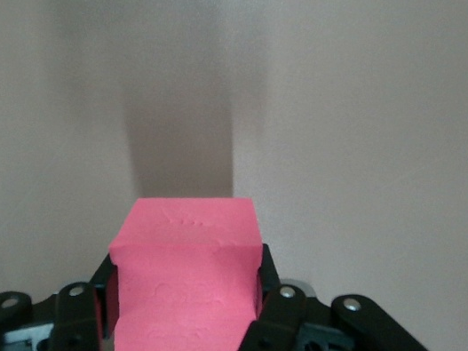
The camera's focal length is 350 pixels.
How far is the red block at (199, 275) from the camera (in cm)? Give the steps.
Physical size ≈ 5.5 cm
Opposite edges: (118, 275), (258, 275)
Size in pixels = 258 - 118 = 140 px
Distance = focal length × physical size / size in pixels = 350 × 5.5 / 140 = 13.8 cm
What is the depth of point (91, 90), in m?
0.231
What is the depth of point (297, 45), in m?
0.228
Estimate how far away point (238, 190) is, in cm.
24.2
